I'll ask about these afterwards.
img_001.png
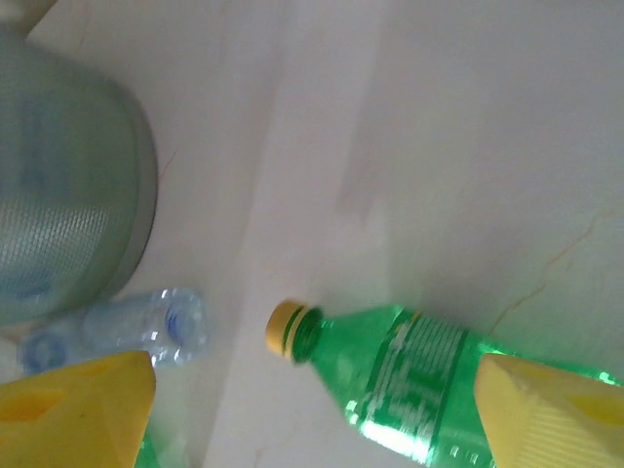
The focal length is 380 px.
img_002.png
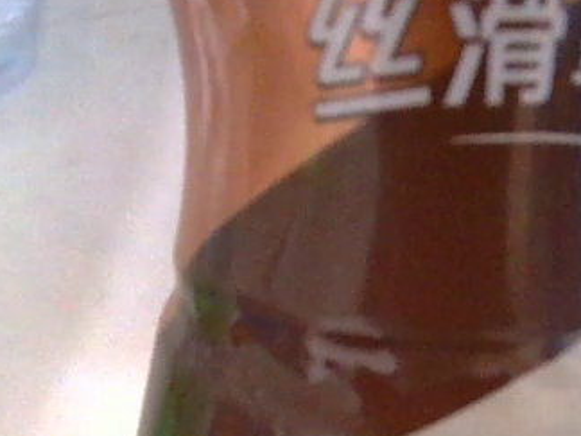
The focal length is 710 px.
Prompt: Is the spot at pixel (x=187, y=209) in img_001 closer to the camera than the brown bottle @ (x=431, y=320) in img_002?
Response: No.

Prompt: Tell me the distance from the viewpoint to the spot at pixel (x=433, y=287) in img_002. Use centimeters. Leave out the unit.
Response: 6.1

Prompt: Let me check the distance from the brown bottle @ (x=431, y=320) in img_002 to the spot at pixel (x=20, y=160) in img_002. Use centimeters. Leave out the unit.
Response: 6.1

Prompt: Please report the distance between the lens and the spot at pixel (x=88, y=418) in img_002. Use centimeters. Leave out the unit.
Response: 10.9

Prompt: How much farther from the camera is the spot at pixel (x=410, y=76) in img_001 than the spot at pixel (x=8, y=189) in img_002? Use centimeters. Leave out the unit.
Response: 11.4

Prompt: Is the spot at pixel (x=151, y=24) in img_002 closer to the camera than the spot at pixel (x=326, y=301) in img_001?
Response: Yes.

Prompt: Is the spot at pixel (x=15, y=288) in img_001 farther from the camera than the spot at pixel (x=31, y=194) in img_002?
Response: Yes.

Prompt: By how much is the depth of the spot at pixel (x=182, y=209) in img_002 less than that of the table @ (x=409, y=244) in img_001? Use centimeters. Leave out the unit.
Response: 11.7

